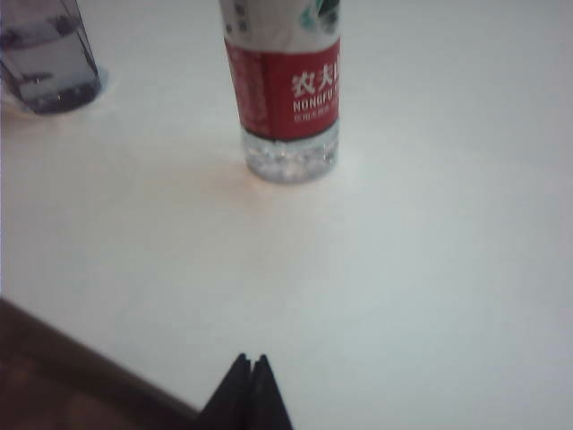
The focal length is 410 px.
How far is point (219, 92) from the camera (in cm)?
34.8
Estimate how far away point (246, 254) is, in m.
0.222
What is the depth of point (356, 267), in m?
0.211
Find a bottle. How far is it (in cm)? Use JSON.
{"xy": [283, 44], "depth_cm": 18.7}
